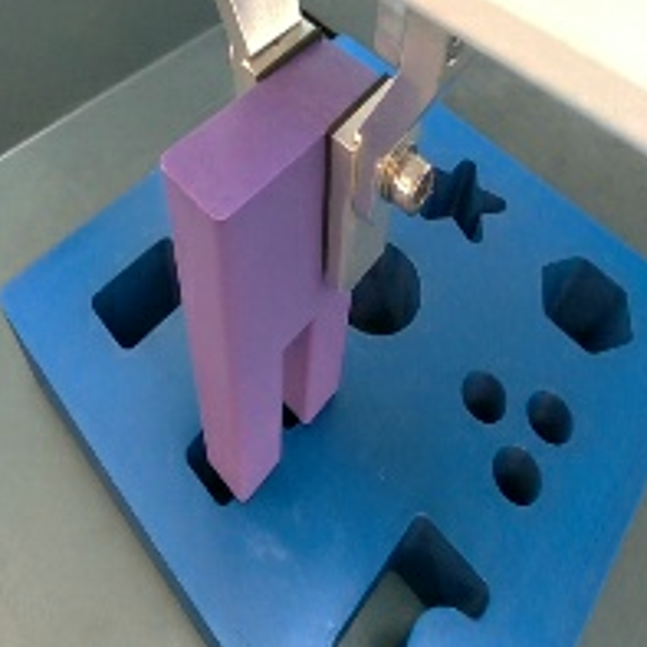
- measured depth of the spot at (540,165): 34 centimeters
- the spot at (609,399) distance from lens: 22 centimeters
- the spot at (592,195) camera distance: 32 centimeters
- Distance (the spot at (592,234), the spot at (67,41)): 32 centimeters
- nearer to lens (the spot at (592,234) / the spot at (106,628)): the spot at (106,628)
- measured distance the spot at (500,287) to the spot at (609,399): 6 centimeters
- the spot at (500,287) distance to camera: 24 centimeters
